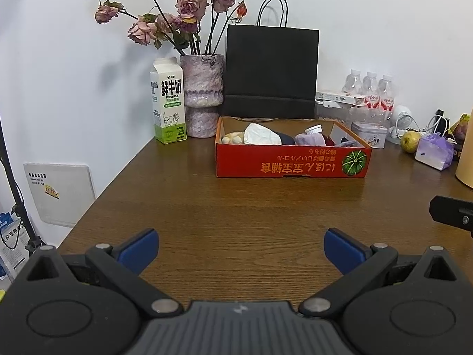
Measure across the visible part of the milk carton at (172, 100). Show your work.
Physical size ≈ 8.8 cm
Edge pixels: (152, 102), (184, 99)
Apparent size = √((184 - 152)² + (102 - 99)²) = 32 px
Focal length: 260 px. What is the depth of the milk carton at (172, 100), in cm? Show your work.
Depth = focal length · physical size / apparent size = 260 · 8.8 / 32 = 71.5 cm
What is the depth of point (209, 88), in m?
0.689
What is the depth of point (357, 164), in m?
0.518
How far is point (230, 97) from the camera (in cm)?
70.9
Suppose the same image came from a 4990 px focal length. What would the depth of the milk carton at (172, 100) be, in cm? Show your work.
Depth = focal length · physical size / apparent size = 4990 · 8.8 / 32 = 1372.2 cm
